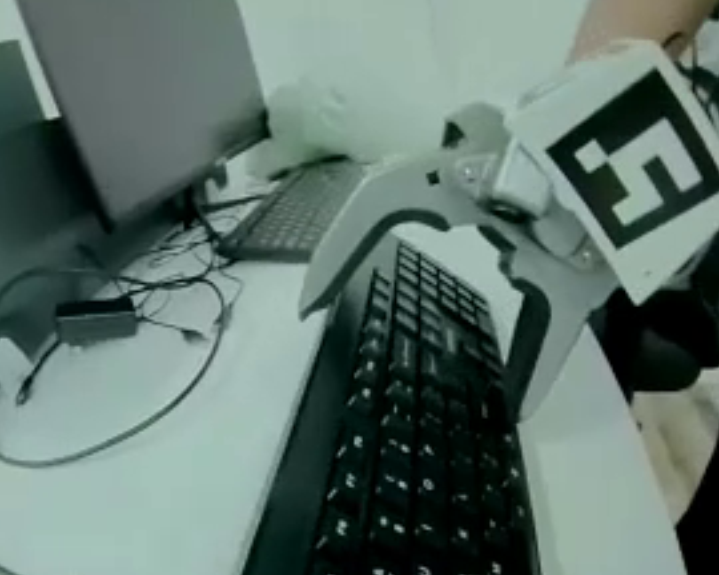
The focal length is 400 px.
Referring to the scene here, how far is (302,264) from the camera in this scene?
0.515 meters

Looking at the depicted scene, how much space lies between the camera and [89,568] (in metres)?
0.163

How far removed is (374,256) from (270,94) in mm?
775

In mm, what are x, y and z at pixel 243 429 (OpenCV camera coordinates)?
(-82, 101, 267)

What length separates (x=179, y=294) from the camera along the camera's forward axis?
47.4 centimetres

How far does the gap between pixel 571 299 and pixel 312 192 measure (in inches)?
22.78

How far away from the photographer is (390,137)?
1096mm

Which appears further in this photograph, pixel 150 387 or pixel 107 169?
pixel 107 169

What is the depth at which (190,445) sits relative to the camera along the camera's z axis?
25.4 centimetres

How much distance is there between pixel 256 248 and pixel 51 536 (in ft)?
1.354

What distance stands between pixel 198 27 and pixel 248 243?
1.388ft

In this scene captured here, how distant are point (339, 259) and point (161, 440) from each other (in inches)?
7.53

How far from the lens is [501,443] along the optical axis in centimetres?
21.1

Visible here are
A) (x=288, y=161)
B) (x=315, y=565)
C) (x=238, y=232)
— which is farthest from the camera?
(x=288, y=161)

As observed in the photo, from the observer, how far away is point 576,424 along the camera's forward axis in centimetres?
25.3

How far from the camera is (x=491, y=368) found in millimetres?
277

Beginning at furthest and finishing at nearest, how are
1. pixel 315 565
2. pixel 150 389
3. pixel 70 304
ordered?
pixel 70 304 > pixel 150 389 > pixel 315 565

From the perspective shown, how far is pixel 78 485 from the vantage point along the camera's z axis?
220 mm

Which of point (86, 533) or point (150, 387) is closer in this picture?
point (86, 533)

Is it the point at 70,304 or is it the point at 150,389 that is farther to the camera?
the point at 70,304

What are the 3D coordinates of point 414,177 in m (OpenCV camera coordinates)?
(0.026, -0.052, 0.197)

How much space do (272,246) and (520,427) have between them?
1.249ft

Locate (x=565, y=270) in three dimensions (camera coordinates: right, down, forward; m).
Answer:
(0.100, -0.011, 0.196)
